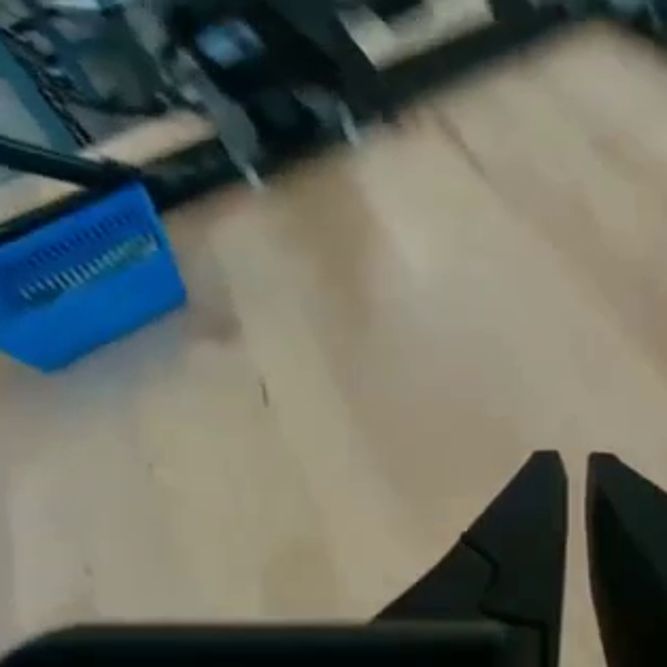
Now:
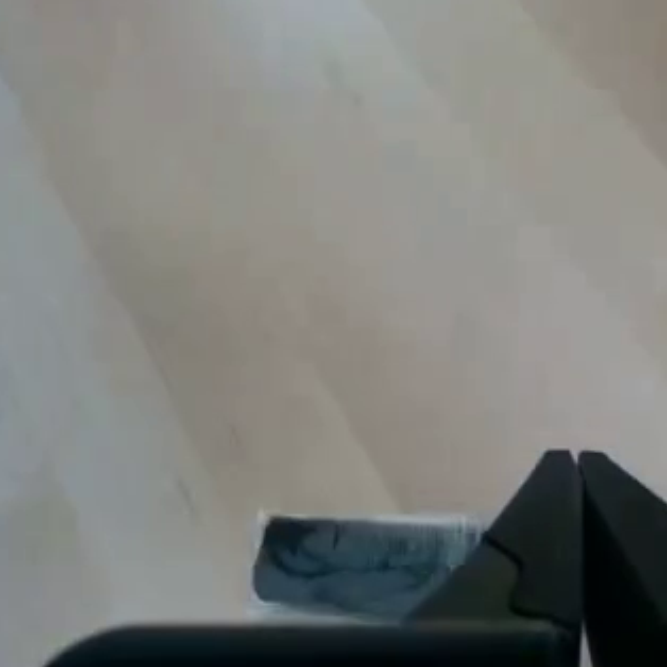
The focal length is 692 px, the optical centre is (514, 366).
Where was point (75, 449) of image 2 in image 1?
[337, 513]
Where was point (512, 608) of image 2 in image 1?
on the gripper
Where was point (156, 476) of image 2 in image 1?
[383, 528]
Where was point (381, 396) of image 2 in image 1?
hidden
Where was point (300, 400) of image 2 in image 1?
[468, 492]
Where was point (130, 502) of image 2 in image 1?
[367, 541]
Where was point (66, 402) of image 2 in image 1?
[334, 488]
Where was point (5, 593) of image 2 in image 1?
[290, 587]
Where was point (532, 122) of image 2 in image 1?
[601, 360]
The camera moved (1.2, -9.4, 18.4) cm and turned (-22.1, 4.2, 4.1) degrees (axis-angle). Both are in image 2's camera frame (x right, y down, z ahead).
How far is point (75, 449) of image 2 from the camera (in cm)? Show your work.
Same point in image 1: (337, 513)
Lens distortion: small
Corrected for the turn = (337, 513) rotated by (22.1, -4.2, -4.1) degrees = (285, 257)
Shift in x = 285 − 75 = 210 px
Pixels from centre = 285 − 514 = -229 px
Depth = (focal length × move right − pixels from centre × move ahead) / shift = (692 × 1.2 − (-229) × 18.4) / 210 = (830.4 − (-4213.6)) / 210 = 5044 / 210 = 24.0 cm
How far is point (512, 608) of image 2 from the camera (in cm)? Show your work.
Same point in image 1: it moves with the camera, so can't triangulate
Estimated depth ≈ 6.1 cm
